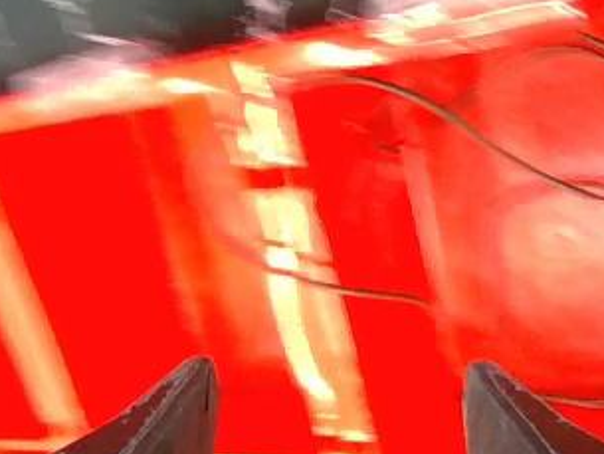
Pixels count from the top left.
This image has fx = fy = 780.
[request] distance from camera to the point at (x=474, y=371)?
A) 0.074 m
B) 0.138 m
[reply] B)
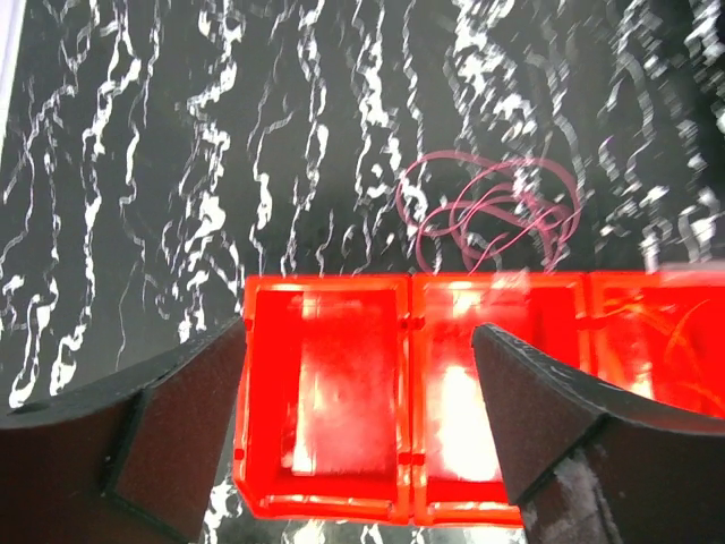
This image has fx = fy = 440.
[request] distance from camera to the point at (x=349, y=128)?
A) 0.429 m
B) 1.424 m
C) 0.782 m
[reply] A)
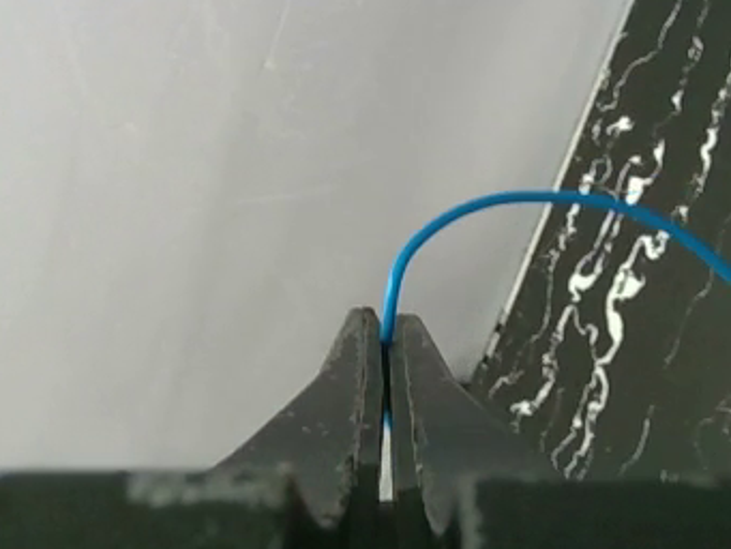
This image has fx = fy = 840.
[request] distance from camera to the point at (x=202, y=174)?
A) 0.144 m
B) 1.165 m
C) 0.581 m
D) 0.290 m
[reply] C)
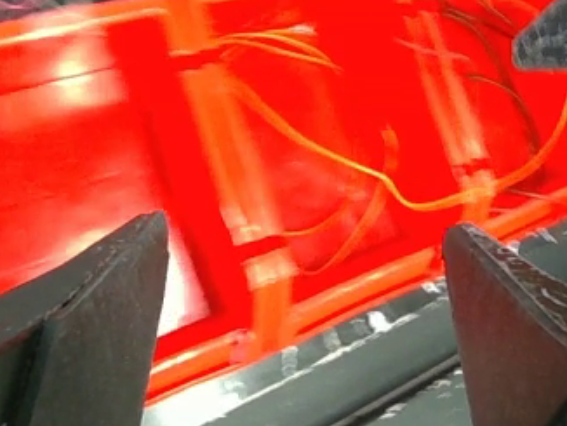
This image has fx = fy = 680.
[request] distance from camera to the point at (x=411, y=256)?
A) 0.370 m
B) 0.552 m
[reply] A)
